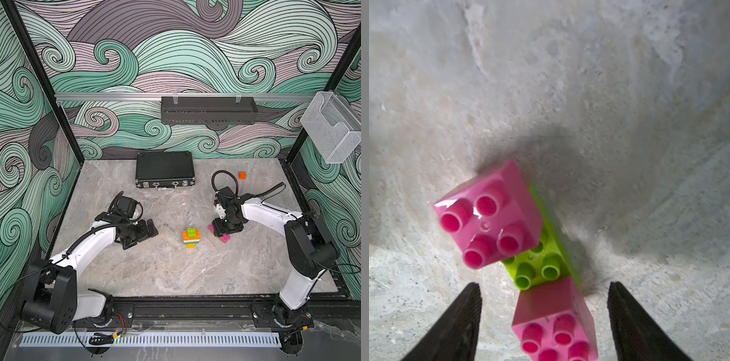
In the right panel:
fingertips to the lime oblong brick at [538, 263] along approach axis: 11mm
